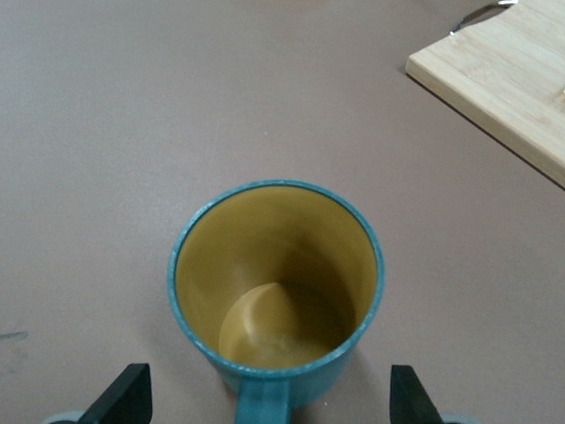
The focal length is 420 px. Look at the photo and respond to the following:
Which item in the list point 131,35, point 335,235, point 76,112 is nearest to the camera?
point 335,235

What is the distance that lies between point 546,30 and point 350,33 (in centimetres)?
18.2

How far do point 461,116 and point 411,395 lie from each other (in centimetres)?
28.4

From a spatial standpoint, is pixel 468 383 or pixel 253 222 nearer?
pixel 253 222

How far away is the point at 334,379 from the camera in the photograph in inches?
7.70

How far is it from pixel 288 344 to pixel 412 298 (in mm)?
82

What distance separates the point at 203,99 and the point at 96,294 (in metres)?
0.19

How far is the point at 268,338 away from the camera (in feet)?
0.77

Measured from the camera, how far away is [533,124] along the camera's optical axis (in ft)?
1.03

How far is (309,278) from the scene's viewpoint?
0.24 meters

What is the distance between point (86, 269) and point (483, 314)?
250 mm

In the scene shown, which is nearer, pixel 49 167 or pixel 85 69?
pixel 49 167

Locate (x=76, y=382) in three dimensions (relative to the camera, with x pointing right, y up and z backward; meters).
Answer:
(-0.113, -0.094, -0.226)

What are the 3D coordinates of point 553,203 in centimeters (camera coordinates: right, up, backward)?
(19.6, 0.6, -29.1)

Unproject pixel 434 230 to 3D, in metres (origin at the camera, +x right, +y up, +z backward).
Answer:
(0.104, -0.013, -0.280)

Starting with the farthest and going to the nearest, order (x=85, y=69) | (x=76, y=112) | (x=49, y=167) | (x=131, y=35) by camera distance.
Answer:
(x=131, y=35), (x=85, y=69), (x=76, y=112), (x=49, y=167)

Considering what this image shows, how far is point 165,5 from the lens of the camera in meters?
0.45

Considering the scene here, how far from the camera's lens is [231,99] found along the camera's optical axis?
36.0 centimetres

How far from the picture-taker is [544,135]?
0.31 metres

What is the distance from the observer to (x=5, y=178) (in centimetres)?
31.3

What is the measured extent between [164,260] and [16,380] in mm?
102

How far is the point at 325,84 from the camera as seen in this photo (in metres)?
0.37

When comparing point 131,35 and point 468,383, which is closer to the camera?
point 468,383
